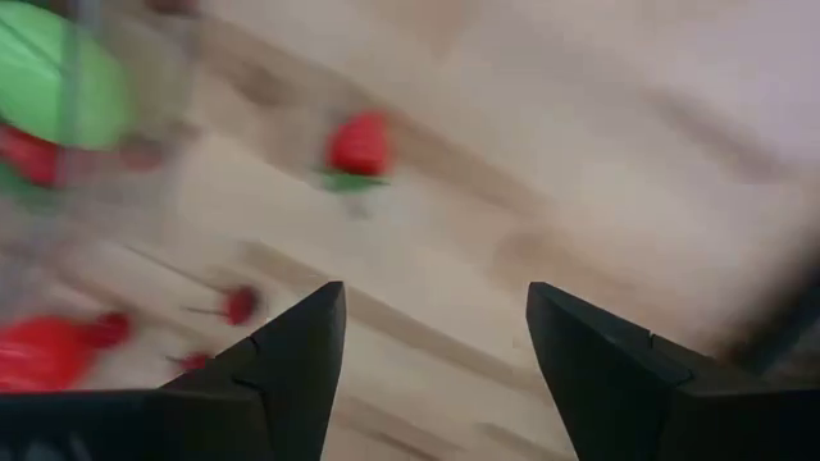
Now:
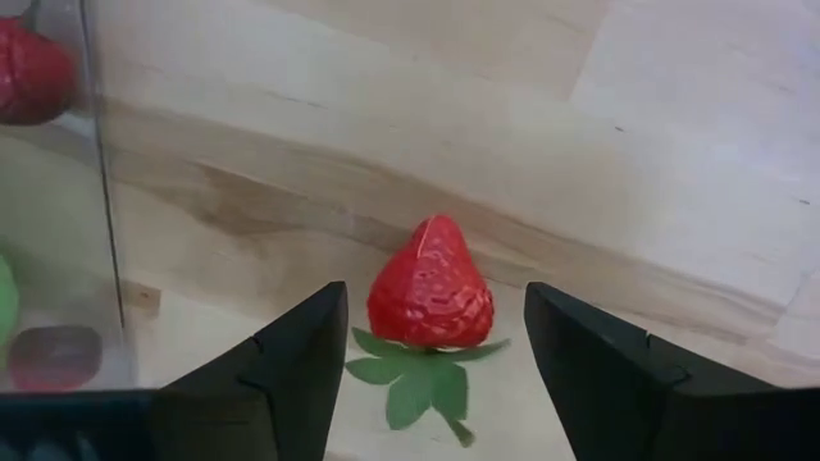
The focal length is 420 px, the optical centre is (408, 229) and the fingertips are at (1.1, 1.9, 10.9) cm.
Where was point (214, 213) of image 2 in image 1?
[244, 86]
